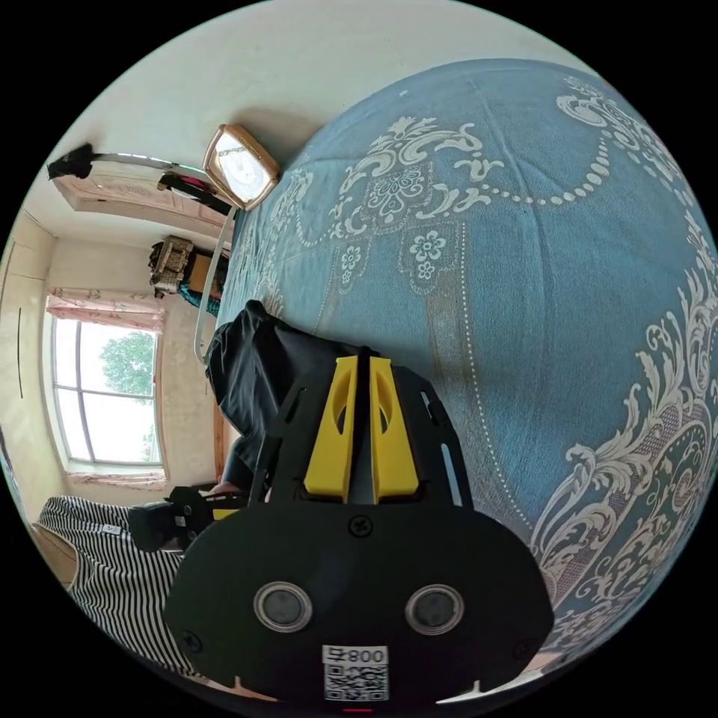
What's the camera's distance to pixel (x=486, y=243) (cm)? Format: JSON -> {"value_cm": 18.0}
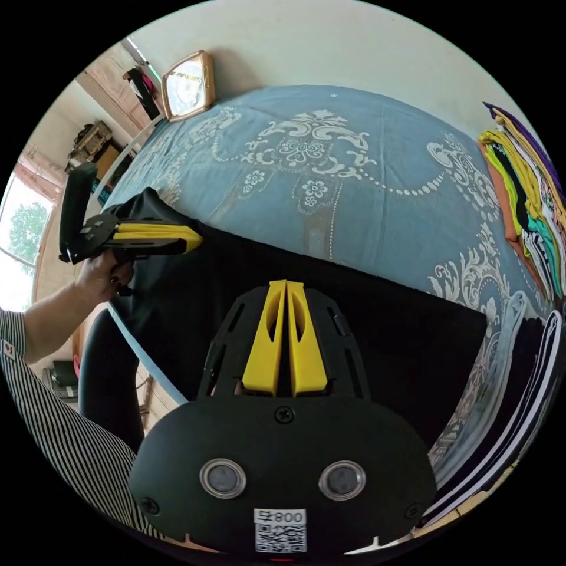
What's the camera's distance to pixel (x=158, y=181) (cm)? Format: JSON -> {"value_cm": 43.0}
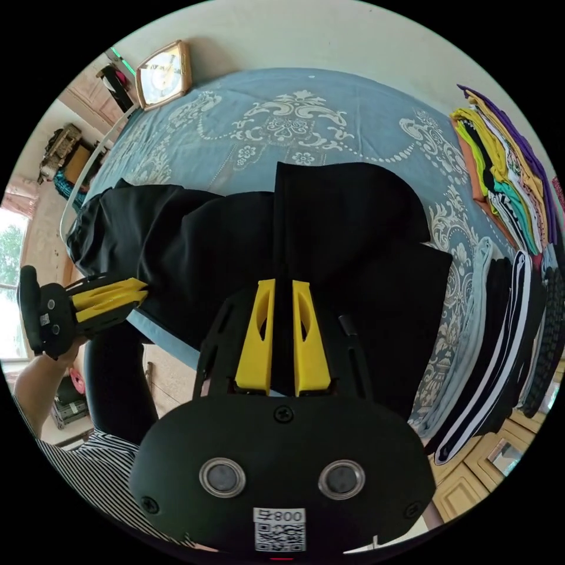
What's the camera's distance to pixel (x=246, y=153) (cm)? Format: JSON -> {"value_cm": 31.5}
